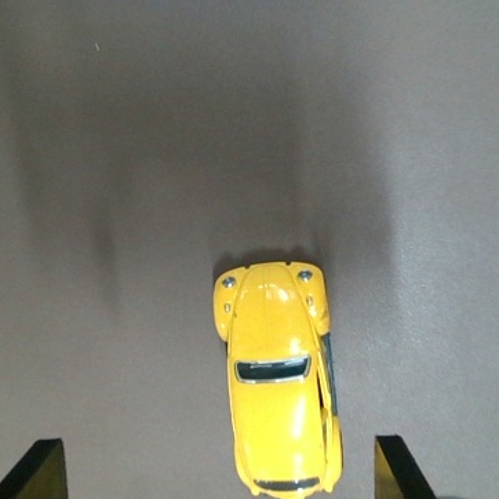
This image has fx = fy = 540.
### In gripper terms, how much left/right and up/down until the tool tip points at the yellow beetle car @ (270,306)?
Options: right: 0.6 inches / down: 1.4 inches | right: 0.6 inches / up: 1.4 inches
right: 0.6 inches / up: 1.4 inches

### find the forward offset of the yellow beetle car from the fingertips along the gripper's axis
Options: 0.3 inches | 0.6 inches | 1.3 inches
1.3 inches

